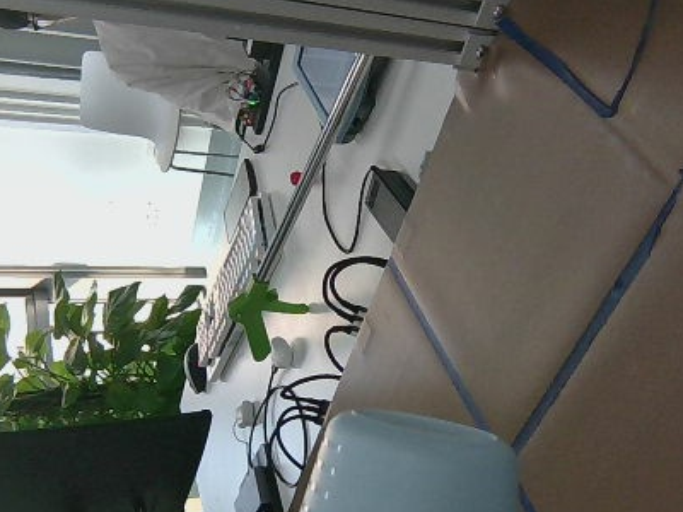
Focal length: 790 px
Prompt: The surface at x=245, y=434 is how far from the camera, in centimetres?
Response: ~136.6 cm.

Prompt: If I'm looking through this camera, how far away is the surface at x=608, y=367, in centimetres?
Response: ~48.9 cm.

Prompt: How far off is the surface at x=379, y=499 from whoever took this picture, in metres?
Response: ~0.206 m.

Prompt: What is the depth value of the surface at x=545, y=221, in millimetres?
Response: ~546 mm.

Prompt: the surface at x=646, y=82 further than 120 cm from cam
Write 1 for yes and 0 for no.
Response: 0

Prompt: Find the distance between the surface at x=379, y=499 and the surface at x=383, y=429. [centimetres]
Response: ~2.0 cm.

